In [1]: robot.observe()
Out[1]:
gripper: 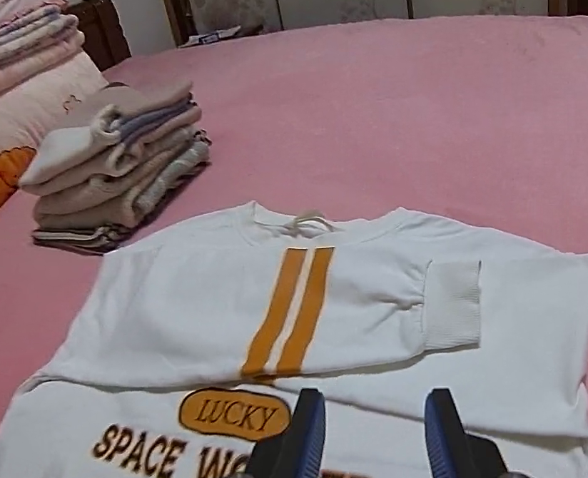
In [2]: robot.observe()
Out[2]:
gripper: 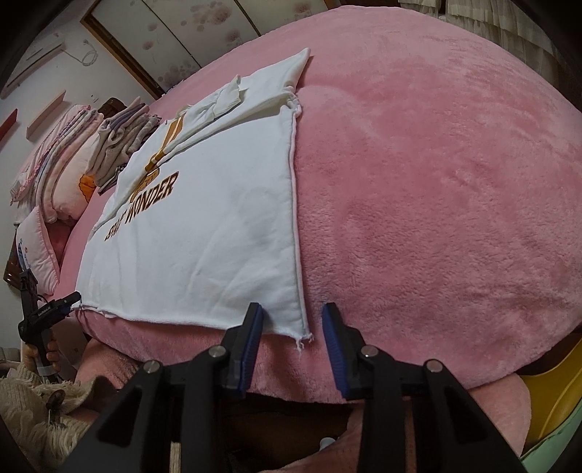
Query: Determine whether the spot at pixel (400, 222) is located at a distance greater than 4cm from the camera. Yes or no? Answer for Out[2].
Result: Yes.
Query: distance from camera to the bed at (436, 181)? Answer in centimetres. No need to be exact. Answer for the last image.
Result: 10cm.
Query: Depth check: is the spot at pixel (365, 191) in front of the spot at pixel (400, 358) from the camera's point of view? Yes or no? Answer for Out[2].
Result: No.
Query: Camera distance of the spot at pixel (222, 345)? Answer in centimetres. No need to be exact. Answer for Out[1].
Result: 35cm.
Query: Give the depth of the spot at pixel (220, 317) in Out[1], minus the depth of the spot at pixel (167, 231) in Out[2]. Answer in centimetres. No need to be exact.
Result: 21cm.
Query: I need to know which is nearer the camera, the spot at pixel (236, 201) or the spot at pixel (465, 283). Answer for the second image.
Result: The spot at pixel (465, 283).
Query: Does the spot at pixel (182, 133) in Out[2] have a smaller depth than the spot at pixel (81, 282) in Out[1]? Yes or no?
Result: Yes.
